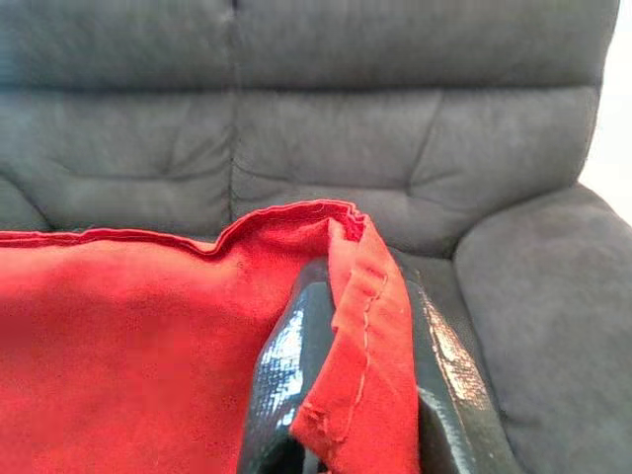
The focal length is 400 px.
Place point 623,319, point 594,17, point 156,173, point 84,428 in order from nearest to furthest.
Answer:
point 84,428, point 623,319, point 594,17, point 156,173

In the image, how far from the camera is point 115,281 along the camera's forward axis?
103 mm

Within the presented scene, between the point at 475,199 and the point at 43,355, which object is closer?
the point at 43,355

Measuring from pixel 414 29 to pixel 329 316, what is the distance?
0.74 metres

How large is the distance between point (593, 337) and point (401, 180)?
0.42 metres

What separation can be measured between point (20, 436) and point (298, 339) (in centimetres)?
8.7

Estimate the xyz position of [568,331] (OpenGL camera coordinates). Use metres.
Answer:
(0.295, -0.119, -0.463)

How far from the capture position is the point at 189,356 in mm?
100

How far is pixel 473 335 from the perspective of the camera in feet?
1.92

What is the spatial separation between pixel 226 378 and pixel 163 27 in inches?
33.67

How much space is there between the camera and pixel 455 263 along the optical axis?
0.74 metres

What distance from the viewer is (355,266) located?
68 mm

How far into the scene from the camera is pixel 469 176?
733 millimetres

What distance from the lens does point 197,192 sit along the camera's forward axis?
0.88 meters

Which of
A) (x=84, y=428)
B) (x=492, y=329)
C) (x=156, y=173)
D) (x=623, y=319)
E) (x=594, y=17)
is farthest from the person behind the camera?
(x=156, y=173)

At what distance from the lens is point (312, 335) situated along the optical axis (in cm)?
6.0

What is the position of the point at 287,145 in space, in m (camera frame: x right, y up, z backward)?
(-0.057, 0.171, -0.811)

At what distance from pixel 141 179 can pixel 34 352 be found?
0.85 metres

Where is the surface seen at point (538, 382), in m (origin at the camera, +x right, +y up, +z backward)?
(0.249, -0.171, -0.444)

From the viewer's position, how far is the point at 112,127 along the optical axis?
87.7 centimetres

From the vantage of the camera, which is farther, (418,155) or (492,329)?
(418,155)

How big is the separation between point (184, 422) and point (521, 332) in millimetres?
507
